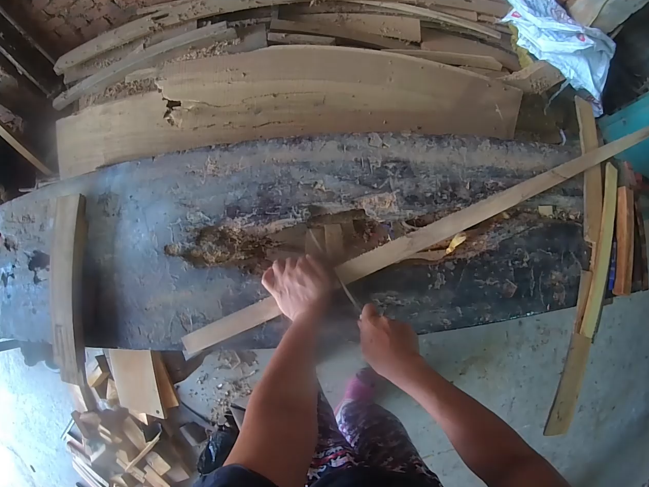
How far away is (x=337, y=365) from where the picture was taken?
1356 millimetres

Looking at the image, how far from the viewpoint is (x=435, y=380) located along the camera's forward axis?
351 mm

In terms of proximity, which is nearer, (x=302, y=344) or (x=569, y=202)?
(x=302, y=344)

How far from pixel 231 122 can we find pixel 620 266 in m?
1.172

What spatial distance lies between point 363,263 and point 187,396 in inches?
42.87

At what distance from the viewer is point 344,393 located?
1.183 meters

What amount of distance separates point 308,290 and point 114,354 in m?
0.787

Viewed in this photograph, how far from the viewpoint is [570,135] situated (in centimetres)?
123.0

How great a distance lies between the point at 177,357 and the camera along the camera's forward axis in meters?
0.913

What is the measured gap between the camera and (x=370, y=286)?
55.3cm

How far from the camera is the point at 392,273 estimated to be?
558mm

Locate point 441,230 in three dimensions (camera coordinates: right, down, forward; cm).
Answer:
(21.2, -2.5, 55.0)

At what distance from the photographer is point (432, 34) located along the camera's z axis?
45.15 inches

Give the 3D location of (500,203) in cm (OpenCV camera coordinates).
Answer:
(34.1, -8.3, 55.2)

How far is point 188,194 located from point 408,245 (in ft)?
1.399

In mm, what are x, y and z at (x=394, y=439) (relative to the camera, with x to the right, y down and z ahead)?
(161, 484, 663)

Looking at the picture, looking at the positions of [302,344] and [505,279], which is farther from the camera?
[505,279]

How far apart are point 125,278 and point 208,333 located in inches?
8.63

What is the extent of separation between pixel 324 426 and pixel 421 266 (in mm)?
429

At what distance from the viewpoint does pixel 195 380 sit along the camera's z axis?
3.813 feet
